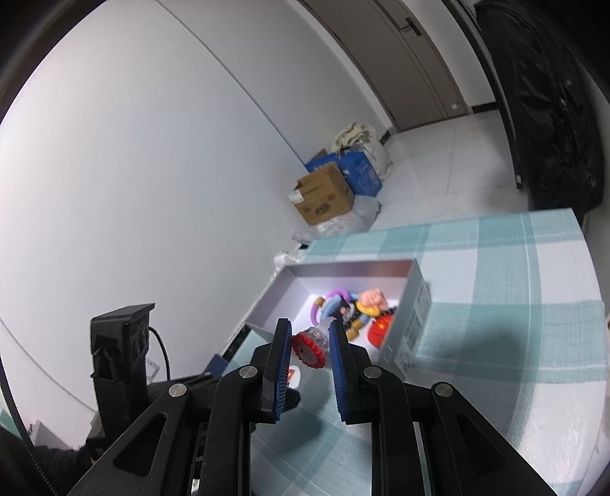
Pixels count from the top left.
Relative to the camera, the spot at (299, 201) sits at a depth of 116.0 cm.
Relative to the camera, the spot at (240, 327) sits at a depth of 105.8 cm.
Relative to the camera, the spot at (206, 178) sits at a depth of 94.6 cm.
Relative to the camera, the spot at (242, 322) sits at a depth of 107.9 cm.
Relative to the camera, the spot at (357, 250) sits at a depth of 35.3 cm.
